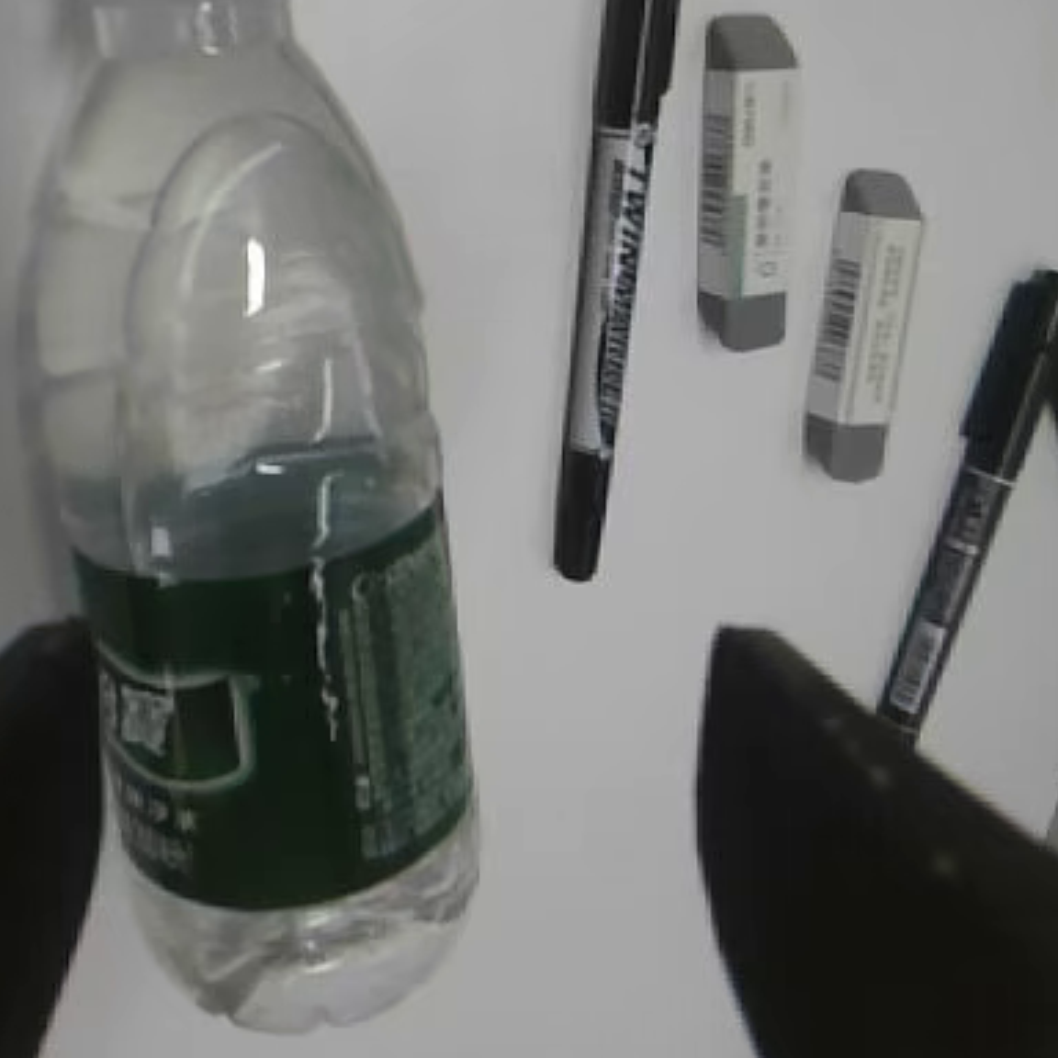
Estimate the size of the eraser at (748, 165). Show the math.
Real size: about 6.5 cm
Edges: (742, 348), (753, 15)
Apparent size = sqrt((753 - 742)^2 + (348 - 15)^2) = 333 px
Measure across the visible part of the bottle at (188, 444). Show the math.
Real size: about 5.8 cm
Edges: (50, 462), (427, 413)
Apparent size = sqrt((427 - 50)^2 + (462 - 413)^2) = 380 px
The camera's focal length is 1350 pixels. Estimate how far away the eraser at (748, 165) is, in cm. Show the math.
Distance = focal length * real size / apparent size = 1350 * 6.5 / 333 = 26.4 cm
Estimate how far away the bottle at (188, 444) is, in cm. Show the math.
Distance = focal length * real size / apparent size = 1350 * 5.8 / 380 = 20.6 cm
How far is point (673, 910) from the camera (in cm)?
31.9
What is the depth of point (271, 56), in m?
0.187
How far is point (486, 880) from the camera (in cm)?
29.3
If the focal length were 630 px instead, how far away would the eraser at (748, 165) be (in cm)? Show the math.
Distance = focal length * real size / apparent size = 630 * 6.5 / 333 = 12.3 cm
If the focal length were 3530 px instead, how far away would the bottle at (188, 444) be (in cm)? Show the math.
Distance = focal length * real size / apparent size = 3530 * 5.8 / 380 = 53.9 cm
